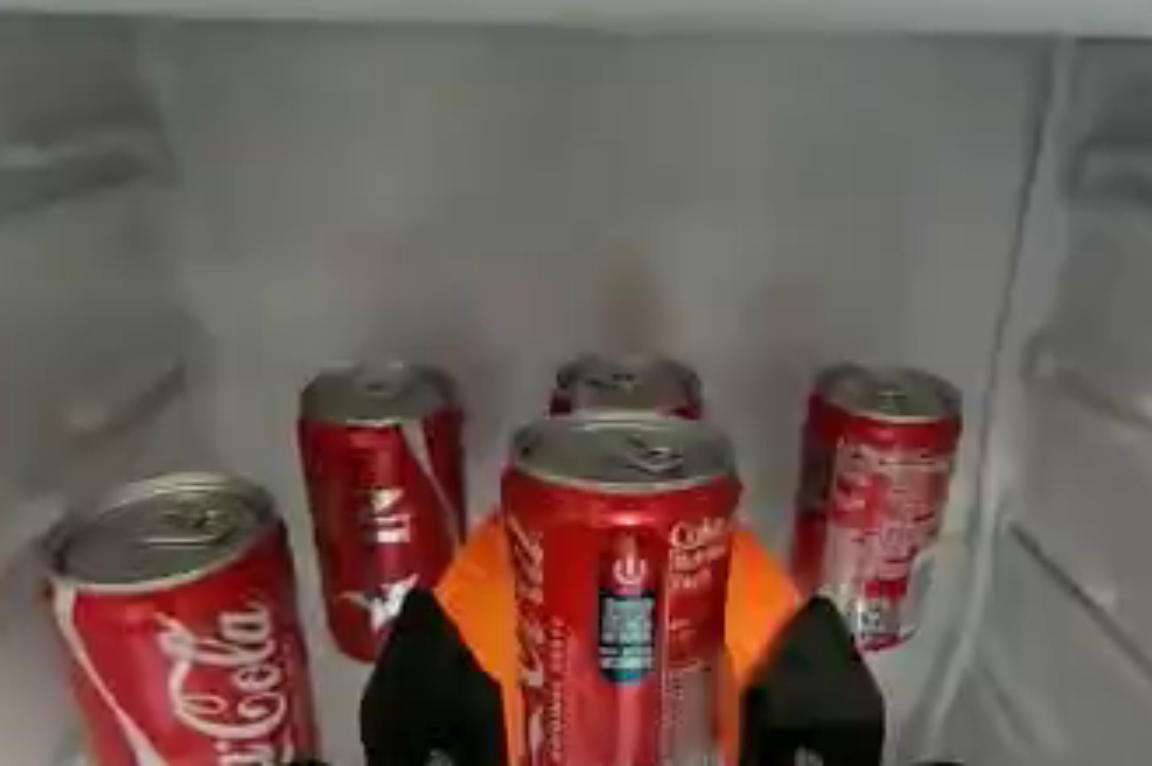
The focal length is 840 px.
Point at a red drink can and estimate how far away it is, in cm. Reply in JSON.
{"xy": [884, 428], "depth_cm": 29.4}
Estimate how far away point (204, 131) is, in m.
0.33
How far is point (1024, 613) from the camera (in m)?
0.40
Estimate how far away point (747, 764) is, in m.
0.14
